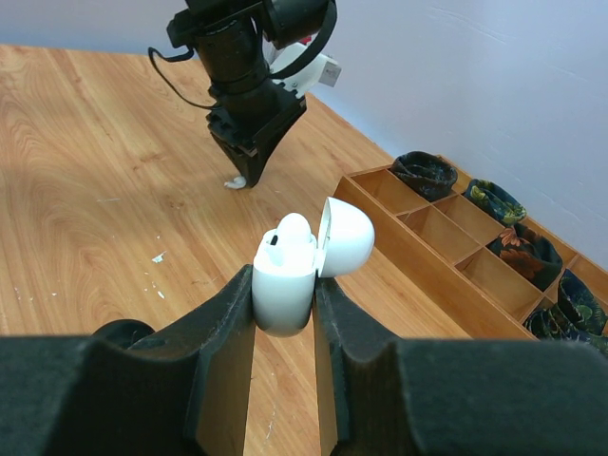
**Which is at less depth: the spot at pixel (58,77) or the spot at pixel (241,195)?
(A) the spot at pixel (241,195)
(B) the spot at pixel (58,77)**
(A)

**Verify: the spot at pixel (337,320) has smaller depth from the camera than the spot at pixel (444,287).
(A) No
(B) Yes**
(B)

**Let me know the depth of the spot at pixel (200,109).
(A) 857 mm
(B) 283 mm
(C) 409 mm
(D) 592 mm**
(D)

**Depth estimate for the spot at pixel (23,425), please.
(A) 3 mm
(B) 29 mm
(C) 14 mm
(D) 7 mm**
(B)

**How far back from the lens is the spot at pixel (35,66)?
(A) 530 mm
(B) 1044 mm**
(A)

